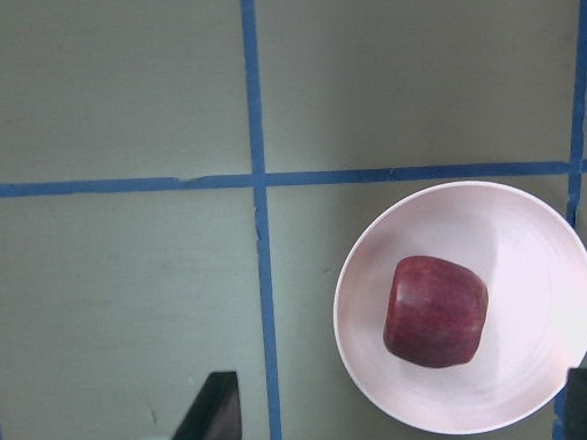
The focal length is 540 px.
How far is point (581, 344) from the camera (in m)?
0.415
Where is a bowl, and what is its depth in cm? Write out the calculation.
Pixel: (492, 228)
Edge pixels: (465, 181), (465, 433)
Apparent size = 433 − 181 = 252 px
Actual size ≈ 20.1 cm
Depth = focal length × actual size ÷ apparent size = 540 × 20.1 ÷ 252 = 43.1 cm
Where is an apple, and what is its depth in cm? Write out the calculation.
Pixel: (438, 301)
Edge pixels: (425, 366), (446, 260)
Apparent size = √((446 − 425)² + (366 − 260)²) = 108 px
Actual size ≈ 7.4 cm
Depth = focal length × actual size ÷ apparent size = 540 × 7.4 ÷ 108 = 37.0 cm
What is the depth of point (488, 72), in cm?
39.5
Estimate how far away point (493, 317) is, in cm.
43.2
